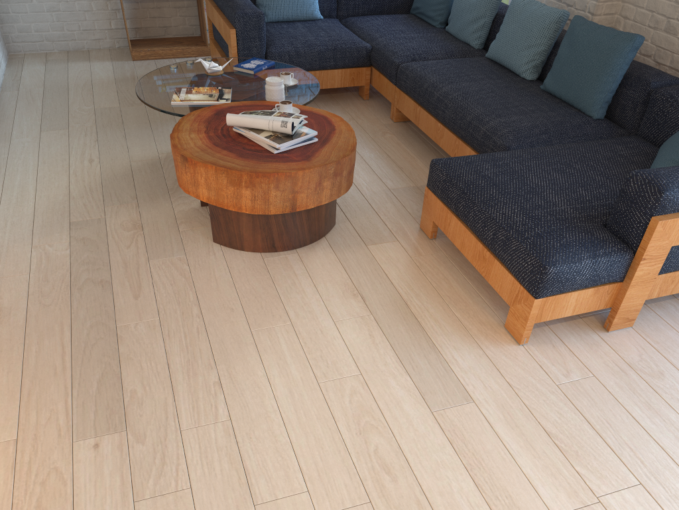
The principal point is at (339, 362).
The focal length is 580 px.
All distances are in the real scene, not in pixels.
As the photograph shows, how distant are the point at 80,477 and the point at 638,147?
295 cm

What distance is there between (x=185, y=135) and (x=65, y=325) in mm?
1080

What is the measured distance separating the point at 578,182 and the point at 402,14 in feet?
10.1

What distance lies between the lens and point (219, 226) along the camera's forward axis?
2.82 metres

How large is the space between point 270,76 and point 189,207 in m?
1.06

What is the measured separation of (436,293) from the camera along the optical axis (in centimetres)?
266

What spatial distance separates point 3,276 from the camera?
8.67ft

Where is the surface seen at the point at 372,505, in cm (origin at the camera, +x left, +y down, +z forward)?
(-11, 45, 182)

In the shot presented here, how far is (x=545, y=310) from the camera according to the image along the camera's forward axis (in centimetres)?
231

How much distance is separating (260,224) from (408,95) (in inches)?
71.7

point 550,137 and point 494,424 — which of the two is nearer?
point 494,424

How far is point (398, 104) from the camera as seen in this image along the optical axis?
4049mm

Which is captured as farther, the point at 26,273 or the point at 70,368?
the point at 26,273

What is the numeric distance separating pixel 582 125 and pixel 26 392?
2995 mm

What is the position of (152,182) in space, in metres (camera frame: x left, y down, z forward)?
(1.09, -1.05, 3.37)

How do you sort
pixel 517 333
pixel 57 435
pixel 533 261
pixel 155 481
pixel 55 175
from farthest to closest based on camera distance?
pixel 55 175 > pixel 517 333 > pixel 533 261 > pixel 57 435 > pixel 155 481

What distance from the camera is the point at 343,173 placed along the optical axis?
2.71m

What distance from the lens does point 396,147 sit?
3.86m

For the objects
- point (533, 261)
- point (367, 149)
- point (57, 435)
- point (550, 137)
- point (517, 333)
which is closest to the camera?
point (57, 435)

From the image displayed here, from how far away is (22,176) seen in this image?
3.37 metres

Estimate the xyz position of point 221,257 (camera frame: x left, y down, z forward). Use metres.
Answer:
(0.58, -0.51, 2.81)

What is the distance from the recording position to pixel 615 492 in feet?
6.19

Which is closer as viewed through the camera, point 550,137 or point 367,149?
point 550,137
